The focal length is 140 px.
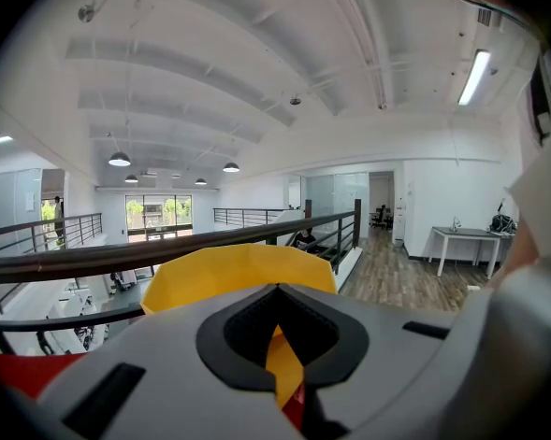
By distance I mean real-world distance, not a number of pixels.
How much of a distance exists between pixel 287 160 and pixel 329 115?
67.13 inches

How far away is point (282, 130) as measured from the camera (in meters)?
3.752

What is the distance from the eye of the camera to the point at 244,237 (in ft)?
2.080

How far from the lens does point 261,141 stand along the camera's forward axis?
426.8 centimetres

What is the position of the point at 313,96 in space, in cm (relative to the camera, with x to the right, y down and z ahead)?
(84.2, -269.9, 241.8)

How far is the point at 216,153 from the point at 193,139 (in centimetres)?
90.3

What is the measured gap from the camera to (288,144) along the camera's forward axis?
383.5 centimetres

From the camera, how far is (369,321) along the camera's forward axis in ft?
0.168

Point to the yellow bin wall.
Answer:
(239, 272)

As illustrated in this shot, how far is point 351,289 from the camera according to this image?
1776 millimetres

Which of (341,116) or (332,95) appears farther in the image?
(341,116)

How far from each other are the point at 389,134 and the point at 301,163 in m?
2.393

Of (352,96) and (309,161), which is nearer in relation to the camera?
(352,96)

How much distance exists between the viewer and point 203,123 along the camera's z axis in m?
2.903

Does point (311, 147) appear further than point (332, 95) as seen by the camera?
Yes

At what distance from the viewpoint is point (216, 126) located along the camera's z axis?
3157 millimetres

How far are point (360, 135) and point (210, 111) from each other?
12.032ft

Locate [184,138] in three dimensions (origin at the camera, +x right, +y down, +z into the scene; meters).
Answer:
(-2.704, -2.414, 3.407)
